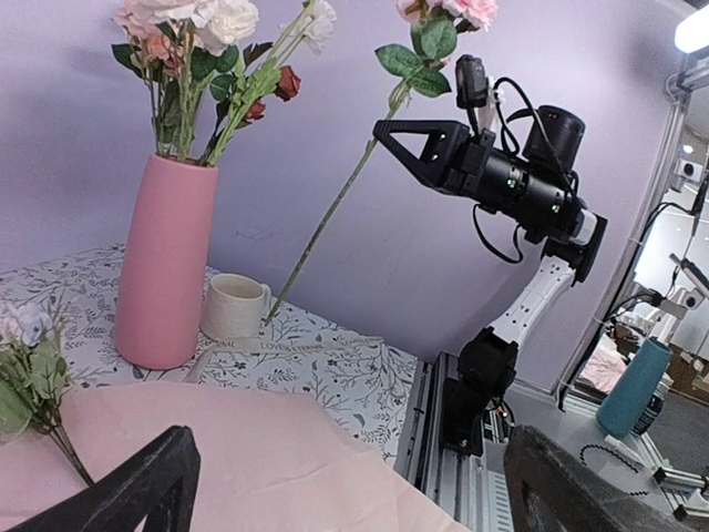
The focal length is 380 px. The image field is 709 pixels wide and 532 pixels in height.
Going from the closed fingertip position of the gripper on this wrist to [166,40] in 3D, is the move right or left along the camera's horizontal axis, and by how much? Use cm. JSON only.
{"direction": "left", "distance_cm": 16.8}

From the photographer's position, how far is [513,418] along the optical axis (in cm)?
58.8

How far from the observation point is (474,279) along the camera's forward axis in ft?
2.430

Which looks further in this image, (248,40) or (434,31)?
(248,40)

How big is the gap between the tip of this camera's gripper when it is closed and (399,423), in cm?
46.9

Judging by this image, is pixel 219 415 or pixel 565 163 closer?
pixel 565 163

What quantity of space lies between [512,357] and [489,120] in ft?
1.109

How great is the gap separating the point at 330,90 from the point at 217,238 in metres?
0.436

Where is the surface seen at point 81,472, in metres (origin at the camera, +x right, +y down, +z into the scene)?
(-0.257, 0.201, 0.257)

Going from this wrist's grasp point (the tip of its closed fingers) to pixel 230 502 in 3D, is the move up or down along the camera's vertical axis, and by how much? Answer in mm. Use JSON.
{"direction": "down", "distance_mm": 185}

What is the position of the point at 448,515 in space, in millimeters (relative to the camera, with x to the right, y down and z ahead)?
(108, 282, 345)

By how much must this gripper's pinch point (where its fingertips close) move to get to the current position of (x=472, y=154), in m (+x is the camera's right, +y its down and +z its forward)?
(0.107, -0.146, 0.219)

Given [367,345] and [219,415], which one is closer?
[219,415]

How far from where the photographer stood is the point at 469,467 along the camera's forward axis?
456 mm

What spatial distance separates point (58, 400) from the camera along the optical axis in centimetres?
28.4

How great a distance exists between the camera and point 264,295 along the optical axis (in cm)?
59.5

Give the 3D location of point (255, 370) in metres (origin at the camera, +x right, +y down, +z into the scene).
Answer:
(-0.141, 0.162, 0.532)

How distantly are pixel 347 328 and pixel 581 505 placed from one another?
2.331ft

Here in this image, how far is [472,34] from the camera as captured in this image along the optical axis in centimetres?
63.0

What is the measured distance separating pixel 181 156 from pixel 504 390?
0.531 m

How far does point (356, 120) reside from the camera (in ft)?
2.399

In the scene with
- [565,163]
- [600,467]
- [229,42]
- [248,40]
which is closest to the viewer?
[229,42]

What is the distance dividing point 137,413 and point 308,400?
0.232 m

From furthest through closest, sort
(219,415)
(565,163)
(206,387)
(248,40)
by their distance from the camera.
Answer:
1. (248,40)
2. (206,387)
3. (219,415)
4. (565,163)

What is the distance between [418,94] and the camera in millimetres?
687

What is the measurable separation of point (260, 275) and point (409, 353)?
382 millimetres

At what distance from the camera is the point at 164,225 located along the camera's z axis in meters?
0.387
